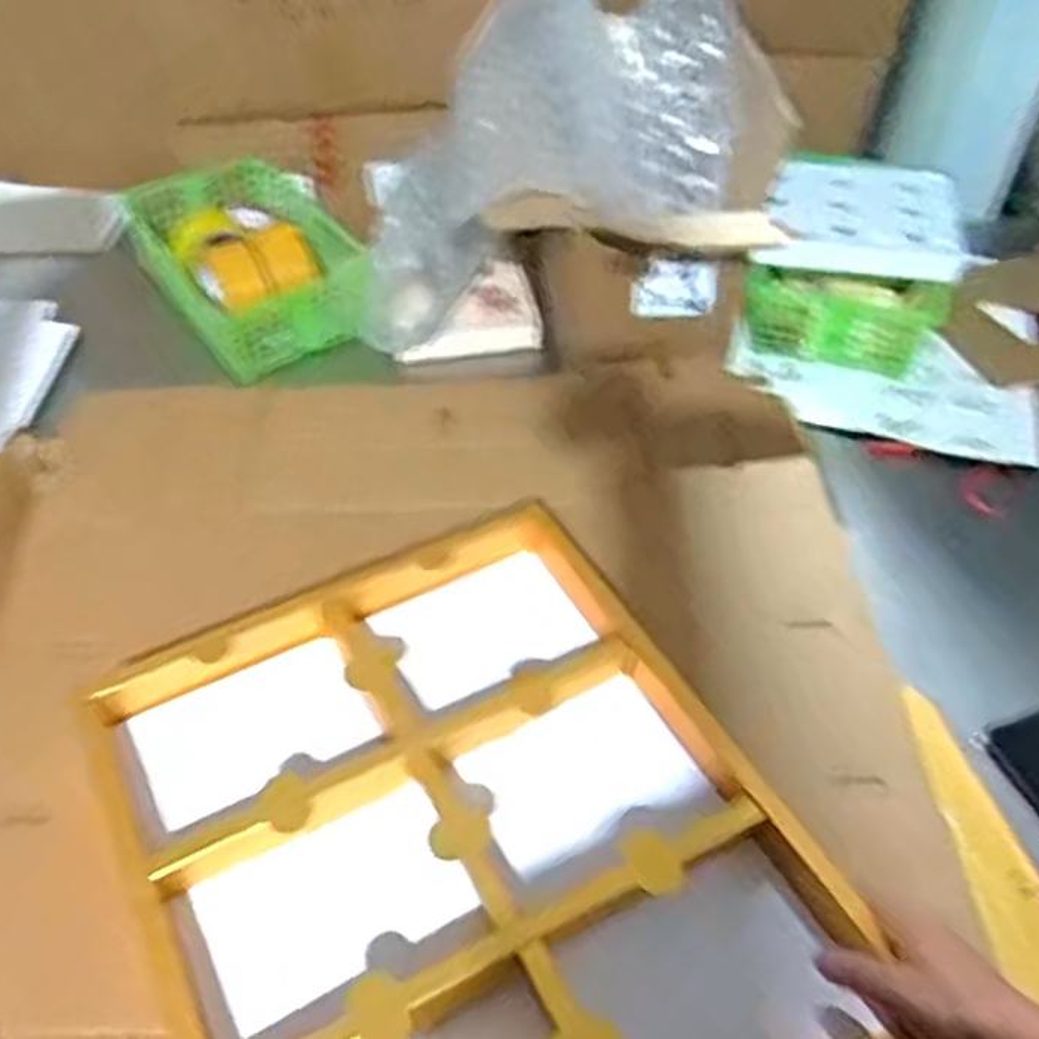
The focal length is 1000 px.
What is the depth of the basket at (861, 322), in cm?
120.9
